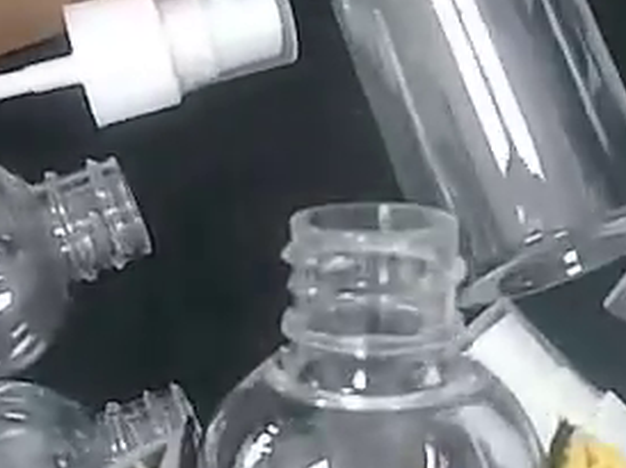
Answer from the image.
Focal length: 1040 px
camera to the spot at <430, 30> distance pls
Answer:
18 centimetres
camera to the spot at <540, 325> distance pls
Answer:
20 centimetres
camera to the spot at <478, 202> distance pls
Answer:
18 centimetres
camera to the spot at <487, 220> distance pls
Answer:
17 centimetres
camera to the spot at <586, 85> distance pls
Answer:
17 centimetres
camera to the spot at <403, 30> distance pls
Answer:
18 centimetres
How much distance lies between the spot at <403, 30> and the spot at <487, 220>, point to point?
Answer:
4 centimetres
